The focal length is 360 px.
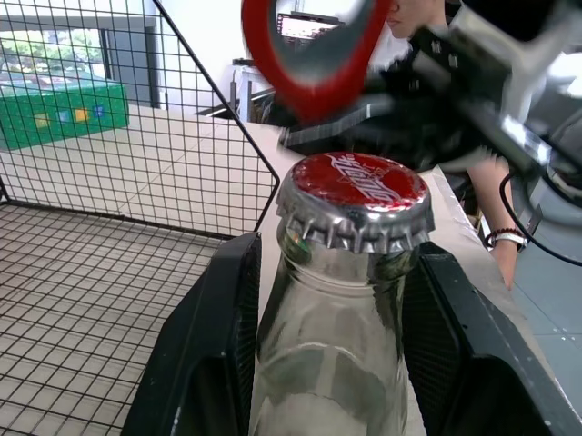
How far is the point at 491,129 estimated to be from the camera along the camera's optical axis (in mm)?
134

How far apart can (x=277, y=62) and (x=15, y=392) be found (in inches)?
9.22

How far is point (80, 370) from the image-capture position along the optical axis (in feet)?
0.71

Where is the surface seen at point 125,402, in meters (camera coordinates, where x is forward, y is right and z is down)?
(0.201, -0.094, 0.104)

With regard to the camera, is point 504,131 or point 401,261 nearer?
point 401,261

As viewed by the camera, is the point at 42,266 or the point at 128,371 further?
the point at 42,266

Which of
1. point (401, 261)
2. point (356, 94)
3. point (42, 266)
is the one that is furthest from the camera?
point (42, 266)

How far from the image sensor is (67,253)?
31.0 cm

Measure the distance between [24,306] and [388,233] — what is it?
0.29 m

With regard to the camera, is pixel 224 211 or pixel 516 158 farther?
pixel 224 211

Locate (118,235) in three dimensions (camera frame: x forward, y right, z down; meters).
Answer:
(0.342, -0.165, 0.016)

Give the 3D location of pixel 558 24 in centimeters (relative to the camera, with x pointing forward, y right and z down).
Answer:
(12.4, 9.4, -6.9)

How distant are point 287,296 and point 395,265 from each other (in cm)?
2.4

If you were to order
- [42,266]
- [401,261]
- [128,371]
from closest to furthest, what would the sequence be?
1. [401,261]
2. [128,371]
3. [42,266]

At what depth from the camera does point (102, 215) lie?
36.6cm

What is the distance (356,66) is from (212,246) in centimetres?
27.0

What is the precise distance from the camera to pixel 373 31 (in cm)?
9.1

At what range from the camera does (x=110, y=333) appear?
0.24m

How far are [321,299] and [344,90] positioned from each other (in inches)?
2.33

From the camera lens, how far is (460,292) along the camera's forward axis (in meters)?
0.07

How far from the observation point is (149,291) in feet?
0.92

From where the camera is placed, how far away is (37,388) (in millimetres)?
202

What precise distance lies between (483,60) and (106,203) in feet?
1.23
